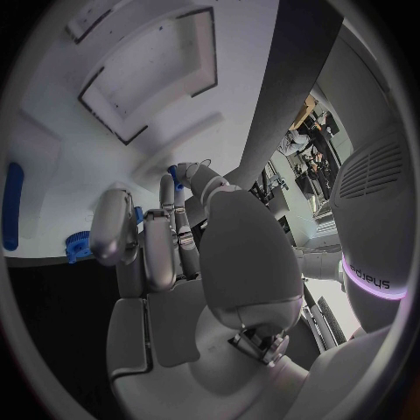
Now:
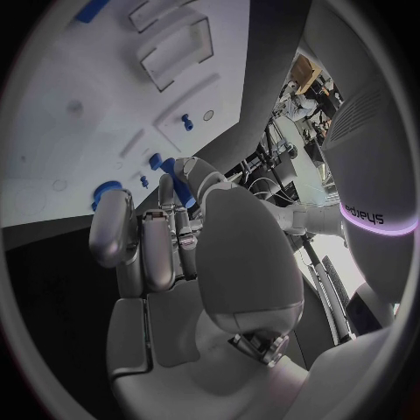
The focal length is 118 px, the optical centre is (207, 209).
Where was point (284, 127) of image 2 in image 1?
[277, 162]
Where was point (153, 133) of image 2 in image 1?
[132, 186]
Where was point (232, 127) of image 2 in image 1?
[231, 171]
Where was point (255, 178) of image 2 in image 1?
hidden
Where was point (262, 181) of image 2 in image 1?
hidden
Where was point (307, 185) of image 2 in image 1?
[298, 218]
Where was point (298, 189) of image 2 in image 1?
[290, 222]
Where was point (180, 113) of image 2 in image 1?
[166, 163]
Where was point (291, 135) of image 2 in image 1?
[284, 169]
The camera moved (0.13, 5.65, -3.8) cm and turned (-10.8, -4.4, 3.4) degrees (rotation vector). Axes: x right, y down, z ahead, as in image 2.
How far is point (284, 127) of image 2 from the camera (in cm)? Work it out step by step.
Same point in image 1: (277, 162)
Lens distortion: too large to triangulate
Depth by eye: about 221.1 cm
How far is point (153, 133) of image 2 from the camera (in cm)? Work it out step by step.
Same point in image 1: (132, 186)
Lens distortion: too large to triangulate
Depth by eye: about 15.8 cm
